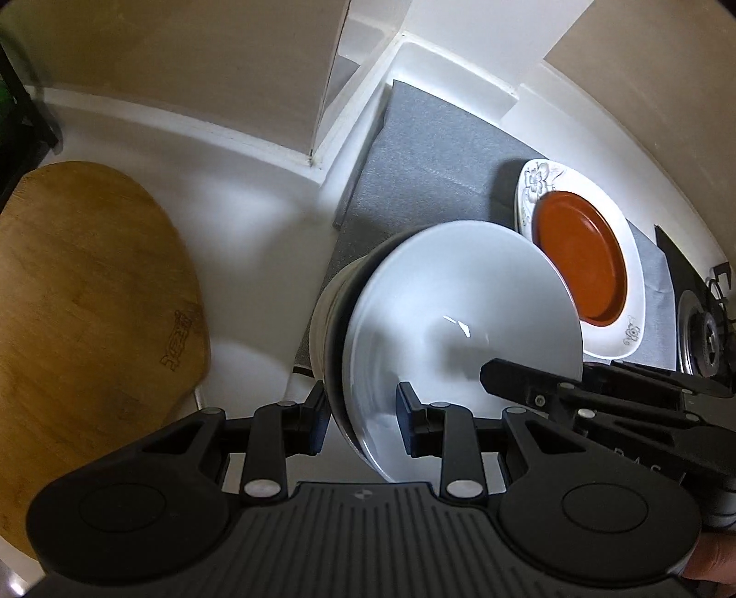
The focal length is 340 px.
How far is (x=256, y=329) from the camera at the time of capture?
0.786 feet

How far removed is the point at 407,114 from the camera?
30.2 cm

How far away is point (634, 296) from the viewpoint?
319 millimetres

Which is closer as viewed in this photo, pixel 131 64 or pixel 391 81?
pixel 131 64

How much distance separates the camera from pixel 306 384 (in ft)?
0.785

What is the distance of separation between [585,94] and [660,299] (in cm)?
32.9

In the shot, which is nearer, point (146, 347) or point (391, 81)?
point (146, 347)

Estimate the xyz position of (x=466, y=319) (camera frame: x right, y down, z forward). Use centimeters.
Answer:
(5.1, 0.5, 17.2)

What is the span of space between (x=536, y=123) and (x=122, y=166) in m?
0.485

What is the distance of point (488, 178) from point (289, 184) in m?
0.200

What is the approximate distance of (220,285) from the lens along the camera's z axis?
0.238 meters

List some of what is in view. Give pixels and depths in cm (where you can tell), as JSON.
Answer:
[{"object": "gas hob", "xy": [699, 322]}, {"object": "wooden cutting board", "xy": [88, 322], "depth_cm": 19.8}]

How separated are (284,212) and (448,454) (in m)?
0.230

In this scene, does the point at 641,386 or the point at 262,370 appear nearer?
the point at 641,386

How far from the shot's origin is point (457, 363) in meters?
0.174

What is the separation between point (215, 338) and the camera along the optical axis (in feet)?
0.760

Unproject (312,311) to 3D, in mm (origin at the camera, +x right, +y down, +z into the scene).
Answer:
(-39, 1, 251)

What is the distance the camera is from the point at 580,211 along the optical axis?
0.336m
